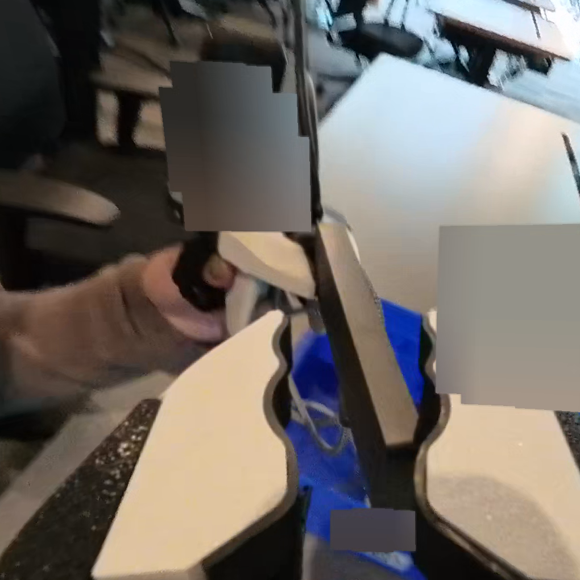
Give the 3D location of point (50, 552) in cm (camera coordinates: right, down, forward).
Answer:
(-3.3, 3.8, 6.6)

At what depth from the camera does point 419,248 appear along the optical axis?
0.709 metres

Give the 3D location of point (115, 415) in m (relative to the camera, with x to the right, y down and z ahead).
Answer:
(-0.154, 0.119, 0.430)

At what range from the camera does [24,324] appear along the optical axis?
388 millimetres

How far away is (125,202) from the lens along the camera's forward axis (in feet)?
3.636

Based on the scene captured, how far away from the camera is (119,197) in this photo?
112.3 cm

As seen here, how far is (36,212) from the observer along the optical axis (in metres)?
0.778

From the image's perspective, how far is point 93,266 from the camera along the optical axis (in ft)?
3.016

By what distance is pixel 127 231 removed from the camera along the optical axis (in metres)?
1.029

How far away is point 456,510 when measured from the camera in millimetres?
64

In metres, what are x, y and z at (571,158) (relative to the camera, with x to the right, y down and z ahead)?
(0.746, -0.336, 1.162)

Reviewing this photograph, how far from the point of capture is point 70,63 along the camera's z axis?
1536mm
